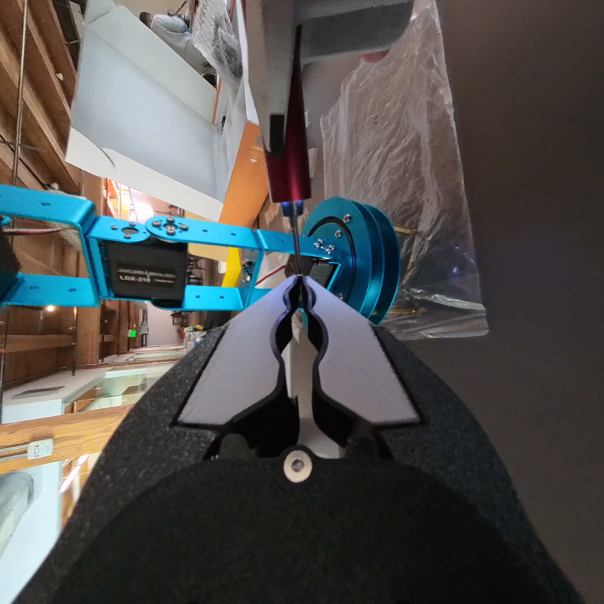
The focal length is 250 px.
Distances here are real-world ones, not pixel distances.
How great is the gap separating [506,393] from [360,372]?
15.3cm

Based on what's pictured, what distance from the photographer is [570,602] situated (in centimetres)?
3.9

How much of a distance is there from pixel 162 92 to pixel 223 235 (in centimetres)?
70.0

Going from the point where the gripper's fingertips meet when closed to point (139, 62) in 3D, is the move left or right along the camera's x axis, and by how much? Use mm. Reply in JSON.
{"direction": "left", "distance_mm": 360}

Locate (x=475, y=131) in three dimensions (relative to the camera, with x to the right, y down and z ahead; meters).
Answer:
(0.126, -0.124, 0.185)

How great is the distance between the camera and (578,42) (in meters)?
0.139

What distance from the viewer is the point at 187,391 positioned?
0.233ft

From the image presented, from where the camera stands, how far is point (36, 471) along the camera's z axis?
2856 millimetres

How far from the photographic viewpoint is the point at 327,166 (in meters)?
0.349

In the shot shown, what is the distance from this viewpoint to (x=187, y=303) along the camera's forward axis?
0.178 metres

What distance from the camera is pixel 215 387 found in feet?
0.236

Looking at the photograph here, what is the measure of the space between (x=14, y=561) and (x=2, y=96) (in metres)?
6.014

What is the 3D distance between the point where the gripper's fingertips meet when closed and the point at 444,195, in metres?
0.145

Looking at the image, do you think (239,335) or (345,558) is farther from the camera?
(239,335)

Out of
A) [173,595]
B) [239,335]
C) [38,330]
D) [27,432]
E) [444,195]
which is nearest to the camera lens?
[173,595]

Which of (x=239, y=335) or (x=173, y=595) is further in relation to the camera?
(x=239, y=335)

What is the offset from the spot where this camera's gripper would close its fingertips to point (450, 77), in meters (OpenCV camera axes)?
(0.118, -0.164, 0.048)

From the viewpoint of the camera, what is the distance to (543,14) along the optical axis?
0.498 ft

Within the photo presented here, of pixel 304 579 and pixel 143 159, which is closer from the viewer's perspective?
pixel 304 579

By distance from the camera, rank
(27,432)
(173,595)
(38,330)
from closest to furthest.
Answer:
(173,595) → (27,432) → (38,330)

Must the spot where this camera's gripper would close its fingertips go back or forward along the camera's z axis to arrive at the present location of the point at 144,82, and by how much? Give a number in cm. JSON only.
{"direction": "forward", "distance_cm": 42.1}

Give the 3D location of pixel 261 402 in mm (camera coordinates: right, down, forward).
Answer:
(-11, 27, 68)

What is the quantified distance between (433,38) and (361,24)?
6.75 inches

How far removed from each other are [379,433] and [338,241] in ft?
0.546

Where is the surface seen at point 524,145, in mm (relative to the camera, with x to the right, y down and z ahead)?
(140, -98, 159)

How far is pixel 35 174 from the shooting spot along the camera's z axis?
15.482 ft

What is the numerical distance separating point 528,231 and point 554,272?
0.097ft
